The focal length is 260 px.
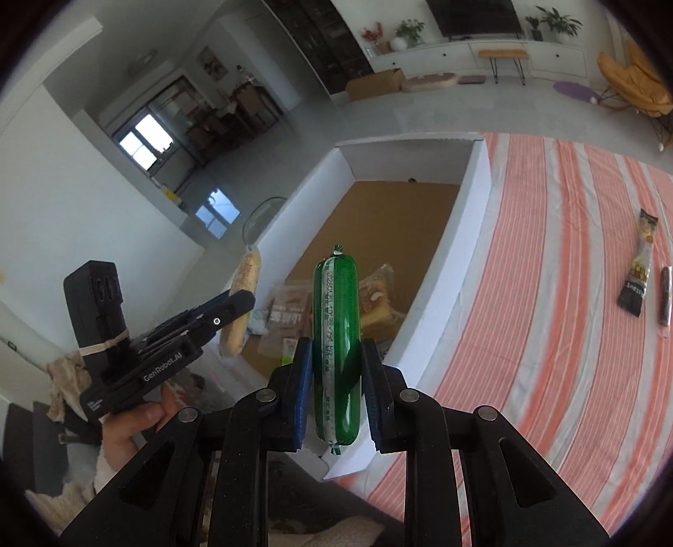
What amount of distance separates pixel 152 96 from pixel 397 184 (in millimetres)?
5153

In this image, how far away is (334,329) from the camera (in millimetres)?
116

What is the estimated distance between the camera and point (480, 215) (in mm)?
330

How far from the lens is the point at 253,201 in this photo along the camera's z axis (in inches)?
87.32

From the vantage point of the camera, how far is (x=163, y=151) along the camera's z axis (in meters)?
3.557

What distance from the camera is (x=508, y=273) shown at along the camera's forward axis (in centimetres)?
28.6

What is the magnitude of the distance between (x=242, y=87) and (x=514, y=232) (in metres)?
4.391

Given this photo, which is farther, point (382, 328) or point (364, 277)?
point (364, 277)

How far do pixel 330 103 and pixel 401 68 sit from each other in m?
1.139

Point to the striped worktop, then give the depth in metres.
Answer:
[547,274], 0.253 metres

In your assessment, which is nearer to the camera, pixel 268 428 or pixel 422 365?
pixel 268 428

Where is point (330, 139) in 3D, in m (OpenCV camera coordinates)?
(-0.024, -1.283, 2.178)

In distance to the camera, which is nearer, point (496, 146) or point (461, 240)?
point (461, 240)

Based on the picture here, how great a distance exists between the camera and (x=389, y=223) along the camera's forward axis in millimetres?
442

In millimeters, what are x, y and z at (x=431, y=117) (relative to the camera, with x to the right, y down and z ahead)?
(749, -1218, 1600)

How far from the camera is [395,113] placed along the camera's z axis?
74.58 inches

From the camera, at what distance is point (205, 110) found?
3.641 m

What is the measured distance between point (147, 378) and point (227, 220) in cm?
242.9
